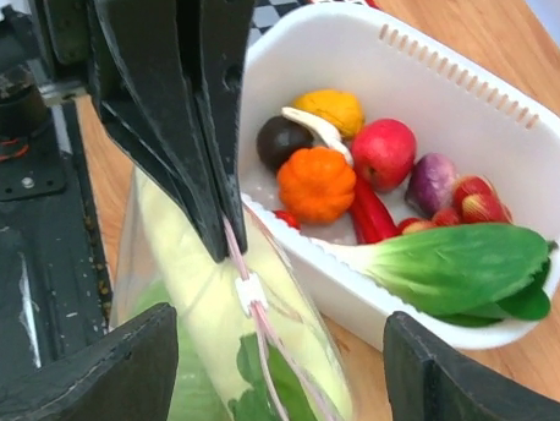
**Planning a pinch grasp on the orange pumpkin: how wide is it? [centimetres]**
7.6 centimetres

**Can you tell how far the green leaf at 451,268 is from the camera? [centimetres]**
41.6 centimetres

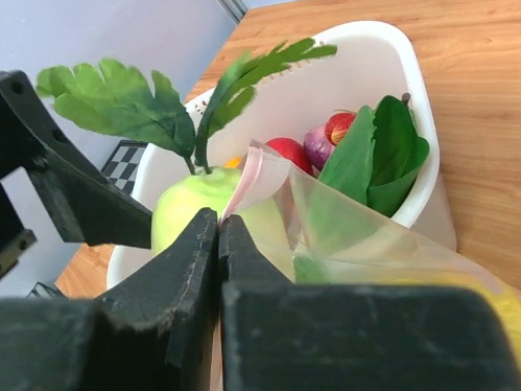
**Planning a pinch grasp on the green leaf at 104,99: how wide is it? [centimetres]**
3.1 centimetres

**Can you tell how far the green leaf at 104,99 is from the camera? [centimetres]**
18.8 centimetres

